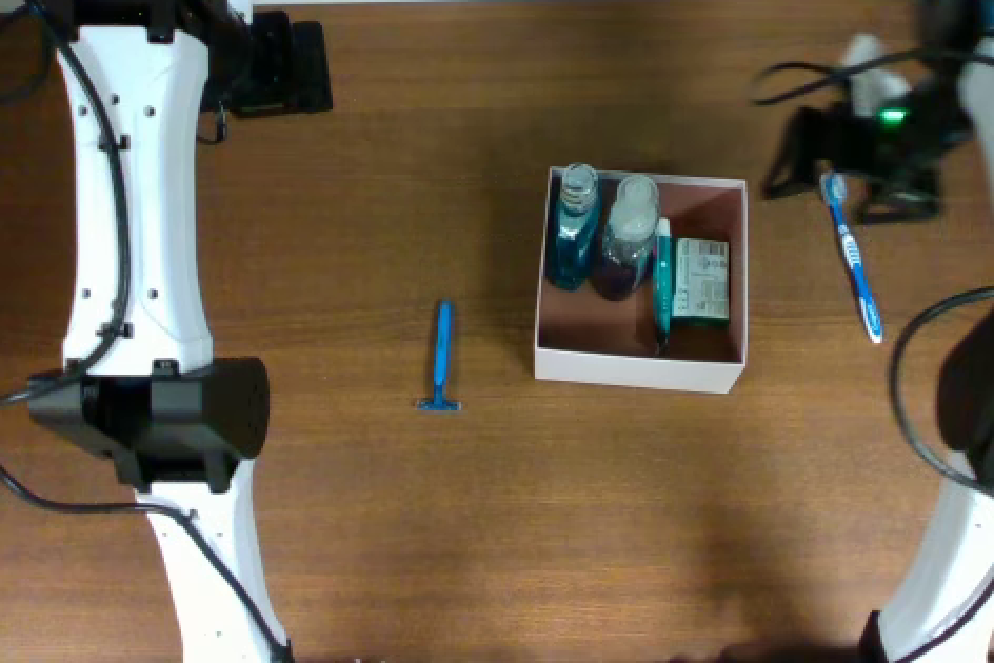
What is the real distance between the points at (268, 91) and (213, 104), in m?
0.038
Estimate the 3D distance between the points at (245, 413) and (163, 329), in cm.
8.7
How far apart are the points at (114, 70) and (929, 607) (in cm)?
59.4
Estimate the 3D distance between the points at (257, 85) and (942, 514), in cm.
54.1
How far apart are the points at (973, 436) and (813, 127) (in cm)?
31.0
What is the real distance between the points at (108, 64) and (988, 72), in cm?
51.2
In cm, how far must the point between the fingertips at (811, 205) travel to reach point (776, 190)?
5.8
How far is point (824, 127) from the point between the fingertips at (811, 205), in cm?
9.3
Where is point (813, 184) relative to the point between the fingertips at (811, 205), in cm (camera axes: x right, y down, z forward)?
-2.5, -0.9, -9.1
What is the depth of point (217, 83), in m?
0.620
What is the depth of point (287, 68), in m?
0.666
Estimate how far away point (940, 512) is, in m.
0.630
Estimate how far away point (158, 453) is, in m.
0.560
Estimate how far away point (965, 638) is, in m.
0.645
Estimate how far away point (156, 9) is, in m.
0.482
